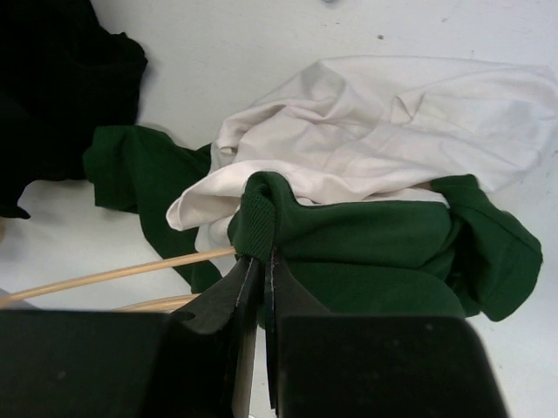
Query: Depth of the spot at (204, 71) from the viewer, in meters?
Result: 0.446 meters
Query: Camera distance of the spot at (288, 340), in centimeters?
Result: 3.4 centimeters
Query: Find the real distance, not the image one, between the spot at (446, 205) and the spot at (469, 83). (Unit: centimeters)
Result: 19.4 centimeters
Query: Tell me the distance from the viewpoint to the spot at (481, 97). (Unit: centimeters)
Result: 35.9 centimeters
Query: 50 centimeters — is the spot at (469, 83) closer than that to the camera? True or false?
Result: true
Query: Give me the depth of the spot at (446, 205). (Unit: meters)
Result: 0.251 meters
